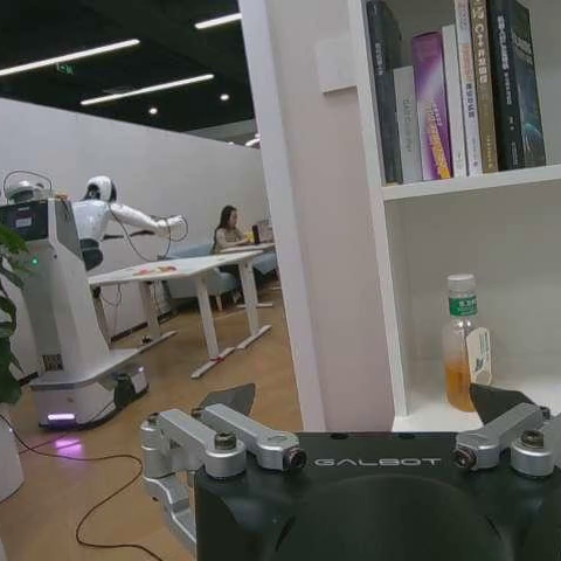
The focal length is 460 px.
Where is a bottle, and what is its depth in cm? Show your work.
Pixel: (461, 285)
Edge pixels: (457, 407), (462, 273)
Size in pixels = sqrt((462 - 457)^2 + (407 - 273)^2) = 134 px
Actual size: about 20.5 cm
Distance = focal length * actual size / size in pixels = 460 * 20.5 / 134 = 70.4 cm
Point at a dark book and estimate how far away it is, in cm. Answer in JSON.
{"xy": [382, 26], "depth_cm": 64.1}
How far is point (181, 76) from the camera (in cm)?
651.2
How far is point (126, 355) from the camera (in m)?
2.879
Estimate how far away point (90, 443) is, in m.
2.415
